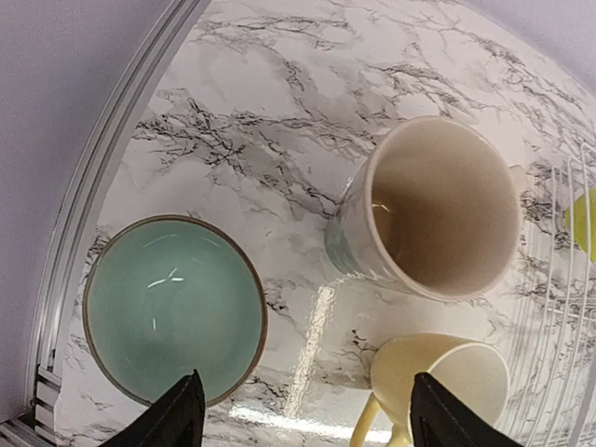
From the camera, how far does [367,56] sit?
306 mm

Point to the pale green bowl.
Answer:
(172, 308)

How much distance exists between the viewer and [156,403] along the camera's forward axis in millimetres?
72

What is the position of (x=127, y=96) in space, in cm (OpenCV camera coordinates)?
(-19.1, -14.4, 28.2)

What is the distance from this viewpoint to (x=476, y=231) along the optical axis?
17.1 centimetres

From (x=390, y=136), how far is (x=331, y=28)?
0.253 meters

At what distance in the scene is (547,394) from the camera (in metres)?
0.272

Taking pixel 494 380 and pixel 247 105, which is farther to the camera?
pixel 247 105

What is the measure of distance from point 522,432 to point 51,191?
59.7 centimetres

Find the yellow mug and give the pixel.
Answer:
(442, 377)

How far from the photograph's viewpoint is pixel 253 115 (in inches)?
10.92

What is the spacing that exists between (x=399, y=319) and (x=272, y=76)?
10.25 inches

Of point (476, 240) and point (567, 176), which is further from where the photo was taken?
point (567, 176)

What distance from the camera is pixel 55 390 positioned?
219mm

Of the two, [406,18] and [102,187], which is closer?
[102,187]

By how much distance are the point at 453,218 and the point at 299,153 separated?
146 mm

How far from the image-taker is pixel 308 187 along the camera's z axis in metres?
0.273

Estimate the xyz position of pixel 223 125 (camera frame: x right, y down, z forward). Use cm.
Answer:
(-7.3, -9.6, 27.2)

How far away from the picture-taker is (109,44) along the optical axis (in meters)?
0.258
